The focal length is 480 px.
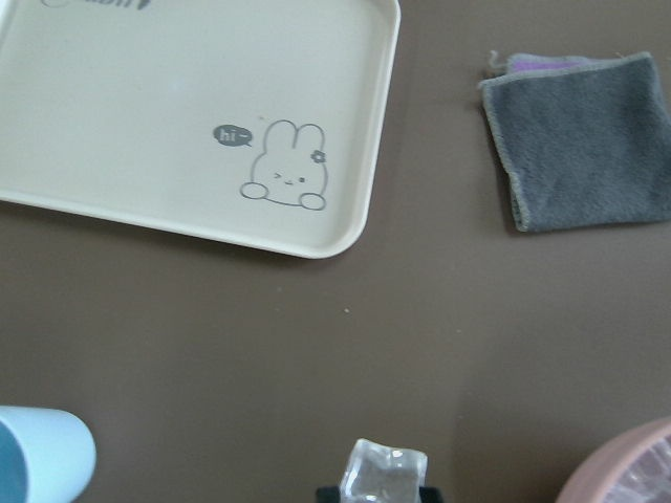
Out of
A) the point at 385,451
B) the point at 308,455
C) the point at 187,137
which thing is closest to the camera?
the point at 385,451

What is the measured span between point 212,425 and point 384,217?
0.177 meters

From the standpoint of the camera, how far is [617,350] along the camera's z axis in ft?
1.038

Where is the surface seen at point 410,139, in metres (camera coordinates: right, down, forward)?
(0.053, -0.079, 0.348)

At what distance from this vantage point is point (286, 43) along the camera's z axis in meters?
0.364

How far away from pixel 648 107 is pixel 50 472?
429 millimetres

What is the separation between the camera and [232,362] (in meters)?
0.315

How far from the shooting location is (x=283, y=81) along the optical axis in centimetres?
35.7

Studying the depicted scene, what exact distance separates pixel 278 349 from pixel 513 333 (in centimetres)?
15.4

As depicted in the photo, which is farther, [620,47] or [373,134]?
[620,47]

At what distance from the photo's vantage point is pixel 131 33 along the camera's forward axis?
14.43 inches

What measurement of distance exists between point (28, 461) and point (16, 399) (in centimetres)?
10.5

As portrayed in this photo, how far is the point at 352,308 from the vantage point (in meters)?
0.322

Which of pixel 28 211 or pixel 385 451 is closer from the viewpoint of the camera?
pixel 385 451

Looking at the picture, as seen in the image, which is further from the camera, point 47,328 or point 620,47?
point 620,47

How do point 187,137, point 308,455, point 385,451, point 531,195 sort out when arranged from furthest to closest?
point 187,137 → point 531,195 → point 308,455 → point 385,451

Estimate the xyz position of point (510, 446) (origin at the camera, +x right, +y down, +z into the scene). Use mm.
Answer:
(108, 123, 303)

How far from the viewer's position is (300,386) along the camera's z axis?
0.311 m

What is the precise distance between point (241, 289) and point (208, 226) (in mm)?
50

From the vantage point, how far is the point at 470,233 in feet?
1.095

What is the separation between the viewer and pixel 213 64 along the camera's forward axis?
0.361 metres

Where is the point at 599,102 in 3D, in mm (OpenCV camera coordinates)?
(187, -106, 345)

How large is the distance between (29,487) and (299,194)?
0.221m
